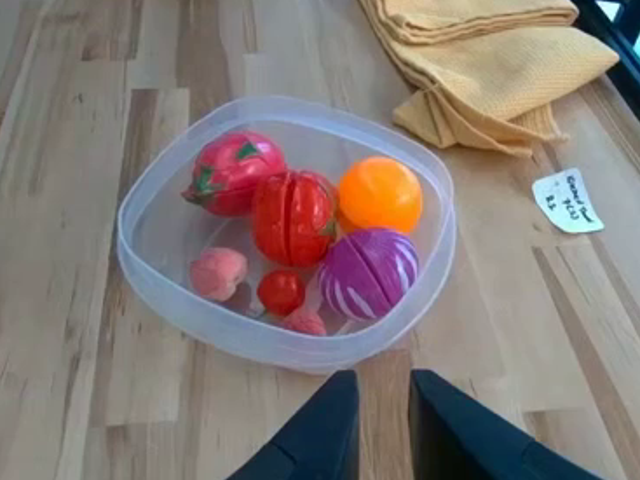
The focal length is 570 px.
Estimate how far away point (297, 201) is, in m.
0.307
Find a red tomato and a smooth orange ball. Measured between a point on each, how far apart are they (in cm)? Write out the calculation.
Red tomato: at (281, 292), depth: about 31.8 cm
Smooth orange ball: at (379, 189), depth: about 33.2 cm
Difference in the image plane: about 8.2 cm
Depth difference = 33.2 - 31.8 = 1.4 cm
Straight-line distance = sqrt(difference in the image plane^2 + depth difference^2) = sqrt(8.2^2 + 1.4^2) = 8.3 cm
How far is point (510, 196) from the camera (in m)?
0.406
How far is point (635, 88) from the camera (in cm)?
48.2
